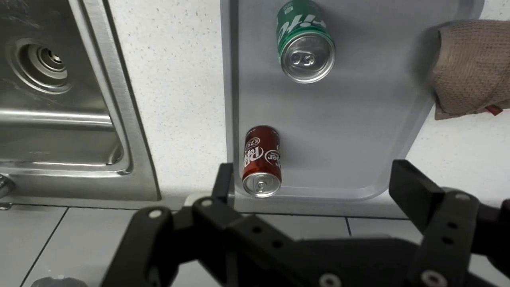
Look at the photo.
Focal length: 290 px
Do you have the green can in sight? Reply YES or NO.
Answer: YES
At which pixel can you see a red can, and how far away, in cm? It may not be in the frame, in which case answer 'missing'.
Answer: (x=261, y=155), 41.8 centimetres
